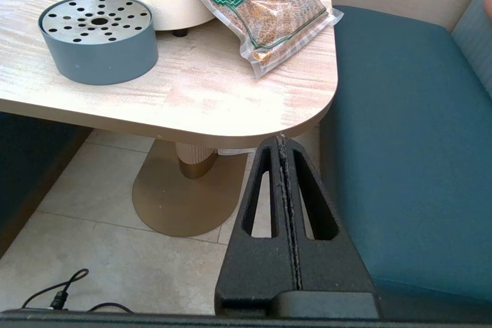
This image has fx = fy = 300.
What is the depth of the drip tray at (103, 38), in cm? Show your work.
Real size ≈ 11.3 cm
Edges: (47, 47), (154, 31)
Size in the image = √((154 − 47)² + (47 − 31)²) = 108 px
Depth = focal length × real size / size in the image = 300 × 11.3 / 108 = 31.4 cm
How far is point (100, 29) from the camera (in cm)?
32.7
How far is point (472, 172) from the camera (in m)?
0.705
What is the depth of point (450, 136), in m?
0.778
